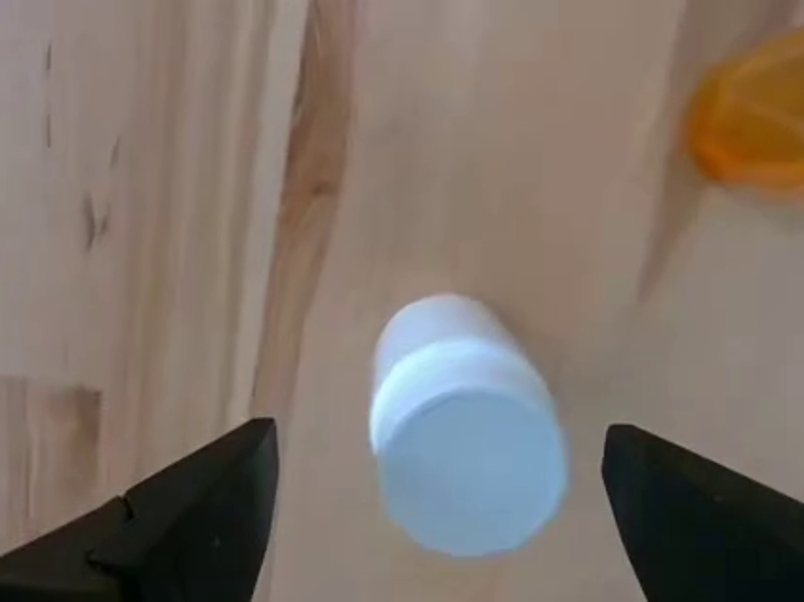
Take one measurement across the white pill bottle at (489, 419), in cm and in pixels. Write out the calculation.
Actual size ≈ 3.4 cm
Opposite edges: (372, 445), (553, 405)
Size in the image = √((553 − 372)² + (445 − 405)²) = 185 px
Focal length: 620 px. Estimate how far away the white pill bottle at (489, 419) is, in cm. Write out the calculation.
Depth = focal length × actual size ÷ size in the image = 620 × 3.4 ÷ 185 = 11.4 cm
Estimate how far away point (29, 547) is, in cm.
6.3
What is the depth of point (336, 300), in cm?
17.6
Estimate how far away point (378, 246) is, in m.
0.17
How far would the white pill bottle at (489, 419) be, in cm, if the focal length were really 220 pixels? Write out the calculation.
Depth = focal length × actual size ÷ size in the image = 220 × 3.4 ÷ 185 = 4.0 cm
